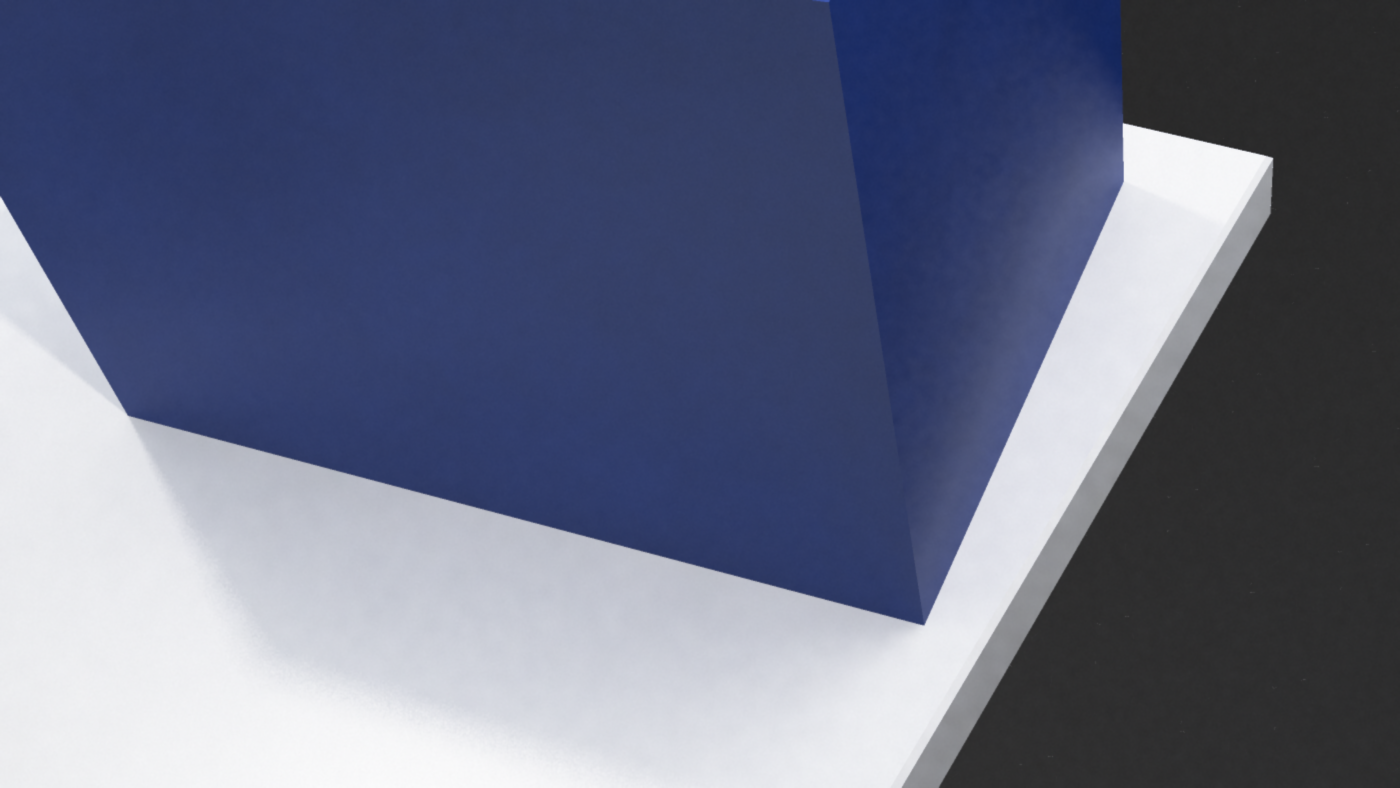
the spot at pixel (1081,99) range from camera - 23.4 inches
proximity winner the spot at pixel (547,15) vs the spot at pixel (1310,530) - the spot at pixel (547,15)
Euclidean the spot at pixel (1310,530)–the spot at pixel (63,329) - 47.6 inches
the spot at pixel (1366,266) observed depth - 72.5 inches
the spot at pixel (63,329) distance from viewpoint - 28.2 inches
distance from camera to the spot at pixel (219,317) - 23.6 inches
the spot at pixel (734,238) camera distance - 18.3 inches
